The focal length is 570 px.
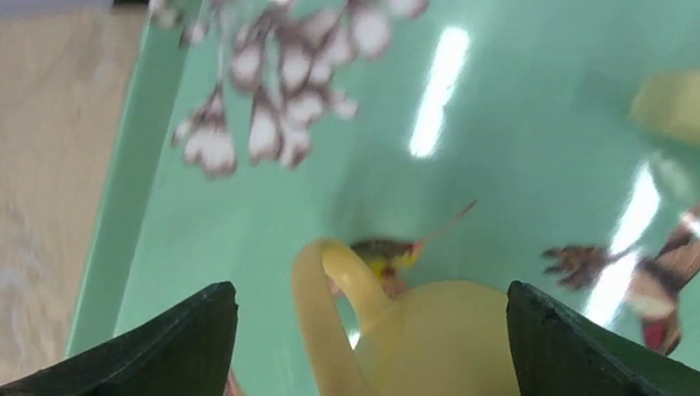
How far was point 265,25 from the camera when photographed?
8.55 inches

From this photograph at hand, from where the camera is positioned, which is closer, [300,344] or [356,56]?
[356,56]

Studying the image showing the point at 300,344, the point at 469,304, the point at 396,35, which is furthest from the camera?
the point at 300,344

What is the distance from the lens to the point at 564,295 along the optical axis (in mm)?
204

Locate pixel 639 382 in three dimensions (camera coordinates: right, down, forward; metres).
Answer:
(0.042, 0.027, 0.078)

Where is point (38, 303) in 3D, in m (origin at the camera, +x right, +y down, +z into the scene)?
(-0.144, 0.049, 0.263)

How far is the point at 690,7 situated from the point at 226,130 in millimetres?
171

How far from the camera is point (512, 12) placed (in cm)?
19.6

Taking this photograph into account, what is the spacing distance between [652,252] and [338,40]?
137 millimetres

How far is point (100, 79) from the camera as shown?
0.787 ft

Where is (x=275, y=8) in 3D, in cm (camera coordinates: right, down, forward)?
(-2.7, -7.1, 21.5)

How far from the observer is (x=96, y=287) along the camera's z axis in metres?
0.241

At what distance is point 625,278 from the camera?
19.9 centimetres

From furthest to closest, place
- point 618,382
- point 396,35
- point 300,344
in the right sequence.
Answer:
point 300,344 > point 396,35 > point 618,382

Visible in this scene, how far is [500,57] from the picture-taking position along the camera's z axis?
0.653 ft

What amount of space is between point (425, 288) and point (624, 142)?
87 millimetres

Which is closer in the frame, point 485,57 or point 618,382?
point 618,382

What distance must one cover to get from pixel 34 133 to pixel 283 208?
118 millimetres

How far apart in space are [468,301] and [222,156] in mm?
111

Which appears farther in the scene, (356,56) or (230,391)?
(230,391)

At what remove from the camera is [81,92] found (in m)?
0.243

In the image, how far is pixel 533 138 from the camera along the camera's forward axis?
0.200 meters

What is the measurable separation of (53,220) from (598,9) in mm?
237
